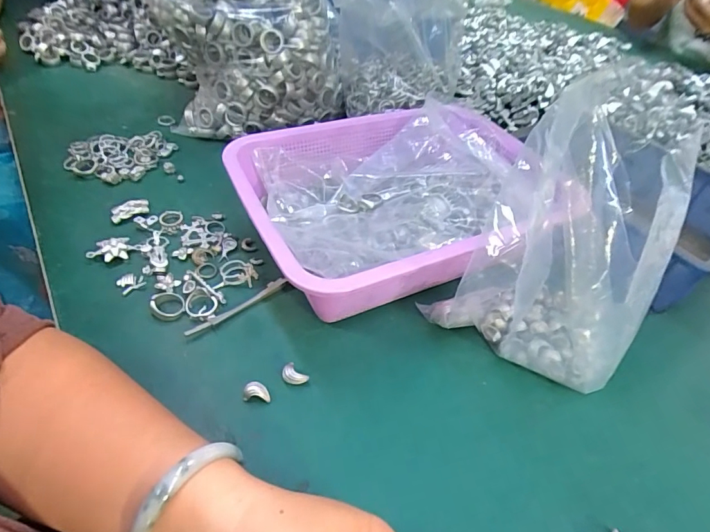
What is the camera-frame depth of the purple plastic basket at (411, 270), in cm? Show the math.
Opposite edges: (235, 192), (522, 144)
True span across the line of sight ~ 28.1 cm
Span in the image = sqrt((522 - 235)**2 + (192 - 144)**2) = 291 px
Focal length ~ 440 px
Depth = focal length * true span / span in the image = 440 * 28.1 / 291 = 42.5 cm
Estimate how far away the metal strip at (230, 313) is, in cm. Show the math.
Opposite edges: (186, 337), (287, 279)
True span across the line of sight ~ 10.0 cm
Span in the image = sqrt((287 - 186)**2 + (337 - 279)**2) = 116 px
Depth = focal length * true span / span in the image = 440 * 10.0 / 116 = 37.9 cm
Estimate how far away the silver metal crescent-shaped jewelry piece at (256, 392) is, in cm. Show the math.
Opposite edges: (243, 395), (270, 395)
True span across the line of sight ~ 2.0 cm
Span in the image = 270 - 243 = 27 px
Depth = focal length * true span / span in the image = 440 * 2.0 / 27 = 32.6 cm
